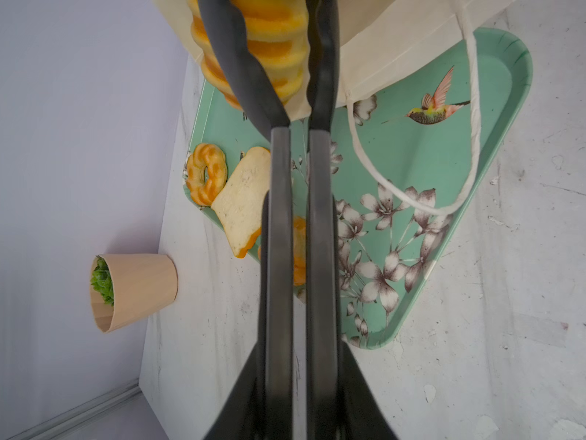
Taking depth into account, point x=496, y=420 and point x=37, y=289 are 0.718 m apart.
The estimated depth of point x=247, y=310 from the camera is 0.414 m.
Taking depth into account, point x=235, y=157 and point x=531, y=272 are 0.395 m apart.
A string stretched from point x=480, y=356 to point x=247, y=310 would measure 0.314 m.
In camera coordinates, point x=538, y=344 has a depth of 0.196 m.
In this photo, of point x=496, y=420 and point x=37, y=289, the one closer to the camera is point x=496, y=420.
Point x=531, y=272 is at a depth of 0.197 m.
